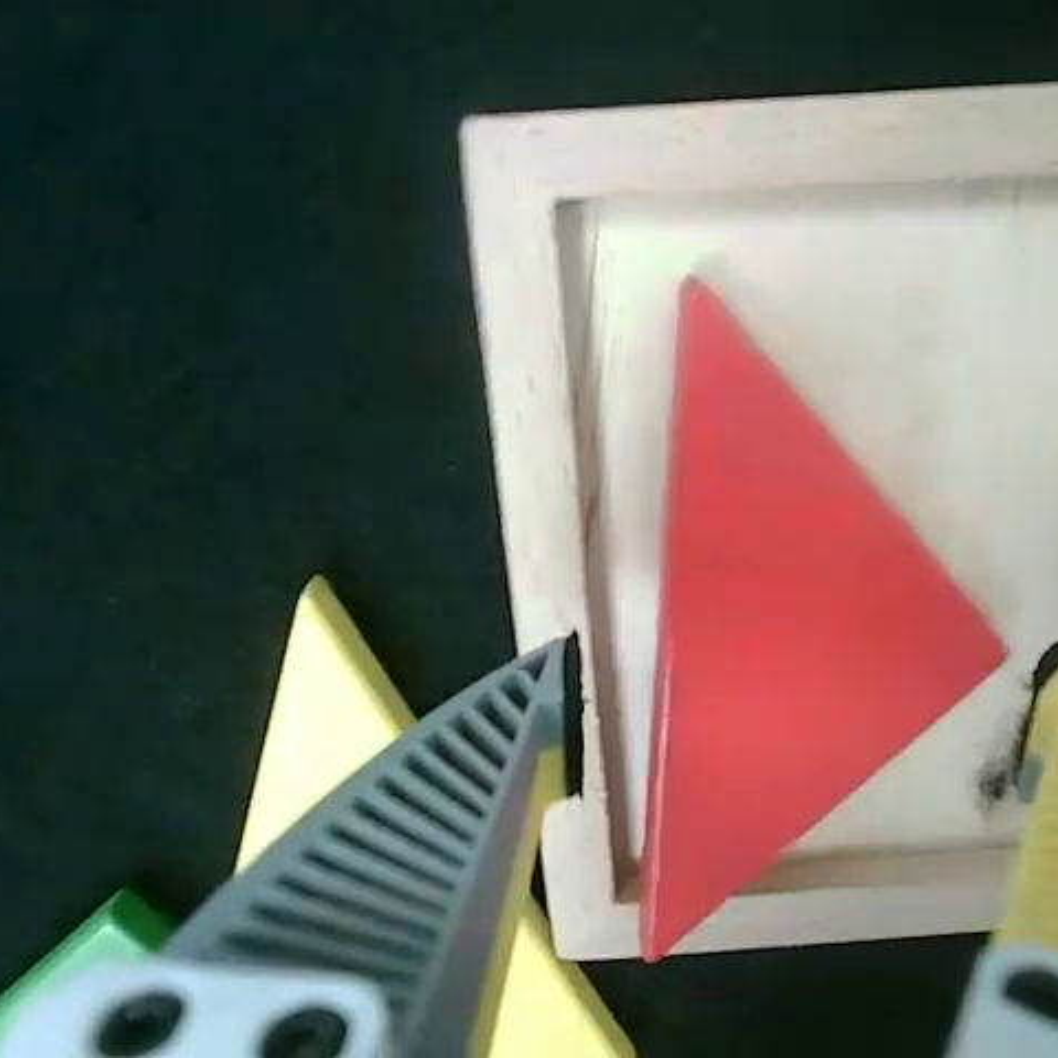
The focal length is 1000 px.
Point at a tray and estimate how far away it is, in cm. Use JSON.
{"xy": [876, 144], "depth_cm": 11.9}
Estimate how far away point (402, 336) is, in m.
0.126
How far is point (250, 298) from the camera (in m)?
0.125
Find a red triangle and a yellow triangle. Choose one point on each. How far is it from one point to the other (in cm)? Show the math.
Red triangle: pixel (776, 640), depth ≈ 13.1 cm
Yellow triangle: pixel (314, 708), depth ≈ 13.7 cm
Offset across the image ≈ 6.3 cm
Depth offset = 13.7 − 13.1 = 0.6 cm
Straight-line distance = √(offset across the image² + depth offset²) = √(6.3² + 0.6²) = 6.3 cm
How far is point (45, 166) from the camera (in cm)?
11.9
